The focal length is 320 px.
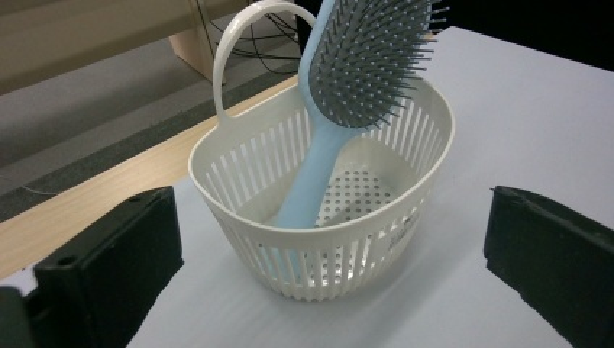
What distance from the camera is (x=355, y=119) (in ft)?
0.674

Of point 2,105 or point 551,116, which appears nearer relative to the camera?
point 551,116

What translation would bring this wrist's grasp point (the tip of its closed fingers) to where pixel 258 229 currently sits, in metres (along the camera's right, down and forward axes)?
(-0.032, 0.018, 0.032)

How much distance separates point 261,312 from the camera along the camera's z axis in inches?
8.56

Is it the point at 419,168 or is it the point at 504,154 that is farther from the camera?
the point at 504,154

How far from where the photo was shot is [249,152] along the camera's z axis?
8.70 inches

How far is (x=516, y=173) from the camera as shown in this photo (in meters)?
0.286

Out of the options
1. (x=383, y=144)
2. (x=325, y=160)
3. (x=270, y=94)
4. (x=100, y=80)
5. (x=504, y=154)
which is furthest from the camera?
(x=100, y=80)

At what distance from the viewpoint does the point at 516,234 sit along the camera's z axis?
79 mm

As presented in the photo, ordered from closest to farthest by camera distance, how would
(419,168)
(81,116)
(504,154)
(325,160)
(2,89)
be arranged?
(325,160)
(419,168)
(504,154)
(2,89)
(81,116)

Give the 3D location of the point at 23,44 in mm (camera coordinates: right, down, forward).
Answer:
(-997, -458, 1100)

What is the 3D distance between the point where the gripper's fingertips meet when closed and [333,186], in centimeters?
17.4

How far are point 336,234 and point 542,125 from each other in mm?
307

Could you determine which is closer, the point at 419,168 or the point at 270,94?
the point at 419,168

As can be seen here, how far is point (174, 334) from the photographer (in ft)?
0.688

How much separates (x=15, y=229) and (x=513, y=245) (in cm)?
41.2

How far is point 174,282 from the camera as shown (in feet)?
0.779

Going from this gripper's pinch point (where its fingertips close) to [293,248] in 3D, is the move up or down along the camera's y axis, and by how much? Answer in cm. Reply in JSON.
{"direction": "down", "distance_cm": 2.8}

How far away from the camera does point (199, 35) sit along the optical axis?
60.14 inches

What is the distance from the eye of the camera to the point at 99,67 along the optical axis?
194.6 centimetres

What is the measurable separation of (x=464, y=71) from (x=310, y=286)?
354 mm

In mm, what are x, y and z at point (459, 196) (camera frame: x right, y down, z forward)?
(133, 19, 274)

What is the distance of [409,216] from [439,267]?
3.37 inches

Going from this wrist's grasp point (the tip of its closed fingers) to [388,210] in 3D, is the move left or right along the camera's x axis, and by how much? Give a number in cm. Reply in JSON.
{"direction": "right", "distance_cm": 2.9}

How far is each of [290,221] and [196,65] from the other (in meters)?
1.840

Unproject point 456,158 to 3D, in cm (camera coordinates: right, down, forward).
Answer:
(14.5, -1.5, 30.4)

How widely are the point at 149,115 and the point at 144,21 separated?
1.487 feet
